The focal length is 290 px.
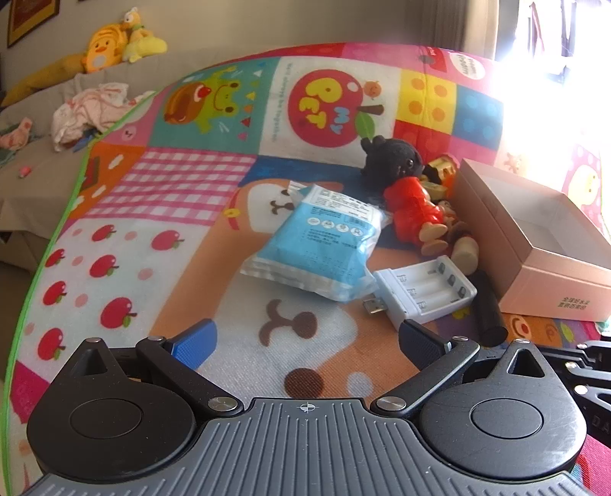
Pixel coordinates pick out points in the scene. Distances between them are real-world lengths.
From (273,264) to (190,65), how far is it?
1.08 metres

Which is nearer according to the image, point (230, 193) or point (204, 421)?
point (204, 421)

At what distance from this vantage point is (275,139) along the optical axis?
1.357 feet

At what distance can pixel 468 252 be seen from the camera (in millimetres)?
226

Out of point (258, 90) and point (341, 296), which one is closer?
point (341, 296)

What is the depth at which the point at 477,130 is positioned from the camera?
1.273 ft

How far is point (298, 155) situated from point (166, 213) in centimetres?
22.2

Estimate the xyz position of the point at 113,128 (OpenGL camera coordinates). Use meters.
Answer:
(-0.368, 0.237, -0.414)

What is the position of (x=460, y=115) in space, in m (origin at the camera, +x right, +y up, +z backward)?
(0.256, 0.227, -0.383)

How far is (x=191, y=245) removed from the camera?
0.24 meters

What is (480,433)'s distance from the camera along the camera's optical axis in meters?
0.04

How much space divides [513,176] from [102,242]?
507 mm

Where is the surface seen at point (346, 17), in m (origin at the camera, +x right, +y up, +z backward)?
(0.173, 1.003, -0.900)

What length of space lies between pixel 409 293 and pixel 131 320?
205mm

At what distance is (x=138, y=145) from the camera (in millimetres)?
408

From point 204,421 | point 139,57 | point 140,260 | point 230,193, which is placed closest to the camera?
point 204,421

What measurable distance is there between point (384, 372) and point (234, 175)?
0.30 m

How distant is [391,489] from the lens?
1.40 inches

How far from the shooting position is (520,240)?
17.8cm

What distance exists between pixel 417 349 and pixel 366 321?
0.08m

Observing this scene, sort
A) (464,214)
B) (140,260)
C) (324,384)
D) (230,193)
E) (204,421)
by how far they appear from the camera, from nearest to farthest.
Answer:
(204,421) → (324,384) → (140,260) → (464,214) → (230,193)

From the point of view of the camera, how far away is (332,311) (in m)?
0.20

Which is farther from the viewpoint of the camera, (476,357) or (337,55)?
(337,55)
